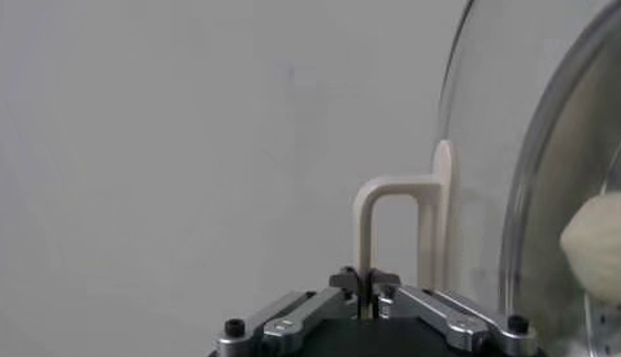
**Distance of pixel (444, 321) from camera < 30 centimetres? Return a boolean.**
True

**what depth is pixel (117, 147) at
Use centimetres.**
58.2 centimetres

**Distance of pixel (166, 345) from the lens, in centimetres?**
57.7 centimetres

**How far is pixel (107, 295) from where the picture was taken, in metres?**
0.585 metres

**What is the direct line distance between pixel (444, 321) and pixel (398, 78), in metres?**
0.429 metres

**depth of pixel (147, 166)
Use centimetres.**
57.8 centimetres

